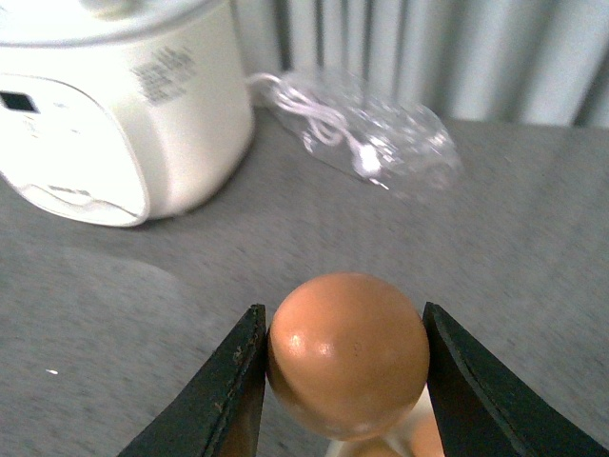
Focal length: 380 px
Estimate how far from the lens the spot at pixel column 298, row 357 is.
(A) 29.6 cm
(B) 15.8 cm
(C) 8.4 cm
C
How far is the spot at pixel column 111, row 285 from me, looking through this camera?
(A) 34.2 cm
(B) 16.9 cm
A
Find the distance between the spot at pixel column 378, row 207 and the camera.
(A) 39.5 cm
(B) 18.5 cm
A
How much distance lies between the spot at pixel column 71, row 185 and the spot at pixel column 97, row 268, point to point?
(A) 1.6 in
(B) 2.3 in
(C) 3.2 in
C
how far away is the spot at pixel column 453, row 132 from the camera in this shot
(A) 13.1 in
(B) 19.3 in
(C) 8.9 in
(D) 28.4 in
B
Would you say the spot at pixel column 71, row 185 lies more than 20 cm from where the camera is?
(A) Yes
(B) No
A
